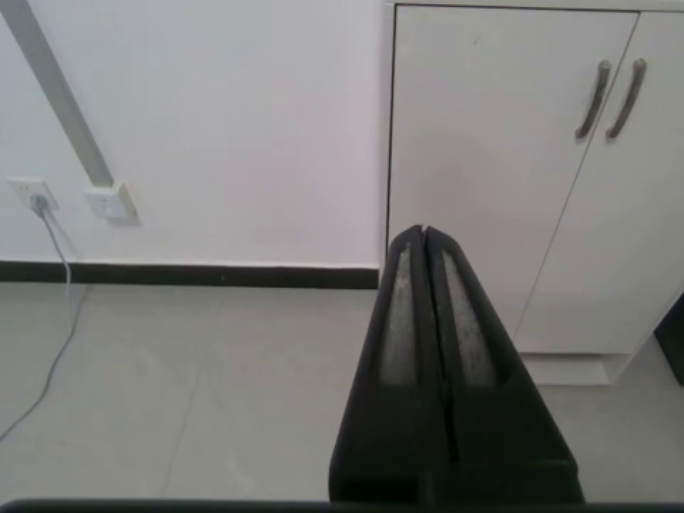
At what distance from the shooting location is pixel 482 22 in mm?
520

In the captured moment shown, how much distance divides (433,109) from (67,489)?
1030 millimetres

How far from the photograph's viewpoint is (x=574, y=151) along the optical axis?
2.103ft

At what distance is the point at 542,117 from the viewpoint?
60.4 cm

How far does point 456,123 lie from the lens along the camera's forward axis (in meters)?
0.61

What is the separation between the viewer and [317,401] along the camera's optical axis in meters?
1.14

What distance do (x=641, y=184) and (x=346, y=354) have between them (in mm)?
787

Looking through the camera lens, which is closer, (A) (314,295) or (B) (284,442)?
(B) (284,442)

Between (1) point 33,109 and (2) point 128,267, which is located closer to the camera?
(1) point 33,109

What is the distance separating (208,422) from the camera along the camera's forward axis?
3.661 ft

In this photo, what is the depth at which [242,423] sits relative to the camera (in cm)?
110.8

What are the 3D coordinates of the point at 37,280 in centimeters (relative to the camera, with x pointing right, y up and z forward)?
(-87.0, -6.8, 141.9)

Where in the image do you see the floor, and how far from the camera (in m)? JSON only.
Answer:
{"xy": [188, 371], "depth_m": 1.207}

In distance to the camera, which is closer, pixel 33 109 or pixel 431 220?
pixel 431 220

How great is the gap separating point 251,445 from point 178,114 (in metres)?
0.74

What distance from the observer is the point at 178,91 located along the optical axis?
97.6 centimetres

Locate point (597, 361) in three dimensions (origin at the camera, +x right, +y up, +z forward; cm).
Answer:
(65.5, -26.8, 113.6)

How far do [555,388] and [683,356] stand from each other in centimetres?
33.0
